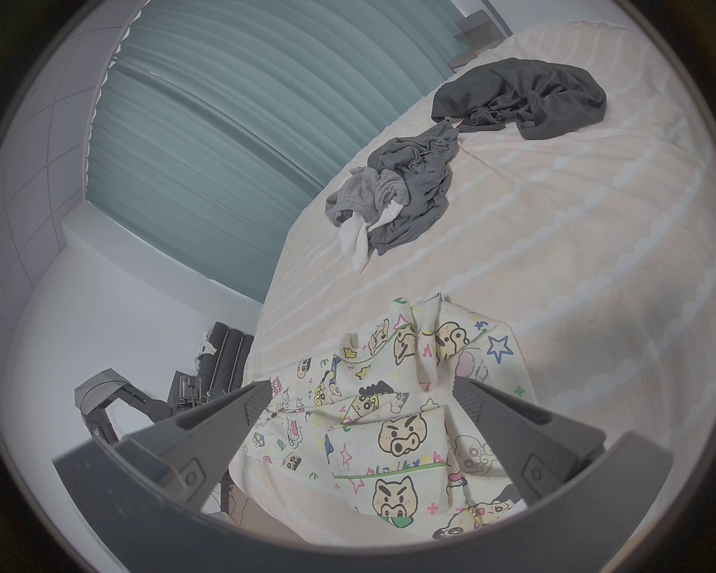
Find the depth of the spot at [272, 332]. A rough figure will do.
62 cm.
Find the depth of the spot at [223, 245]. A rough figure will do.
167 cm.
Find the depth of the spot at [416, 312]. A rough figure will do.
20 cm.
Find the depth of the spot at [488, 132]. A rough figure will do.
28 cm.
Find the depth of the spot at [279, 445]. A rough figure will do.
28 cm.
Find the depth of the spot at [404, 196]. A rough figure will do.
29 cm.
